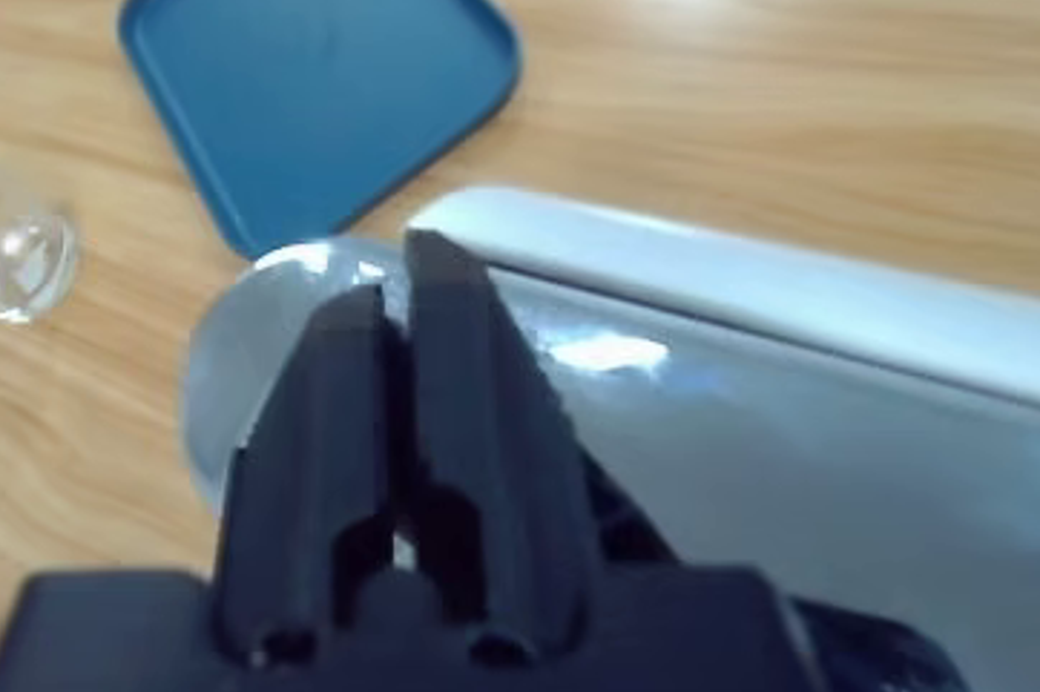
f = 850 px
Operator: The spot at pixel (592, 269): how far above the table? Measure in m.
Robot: Roughly 0.224 meters
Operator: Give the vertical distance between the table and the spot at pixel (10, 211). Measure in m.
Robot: Roughly 0.041 meters
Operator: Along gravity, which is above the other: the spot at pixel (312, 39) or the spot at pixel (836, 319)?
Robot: The spot at pixel (836, 319)
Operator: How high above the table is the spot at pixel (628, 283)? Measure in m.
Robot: Roughly 0.224 meters
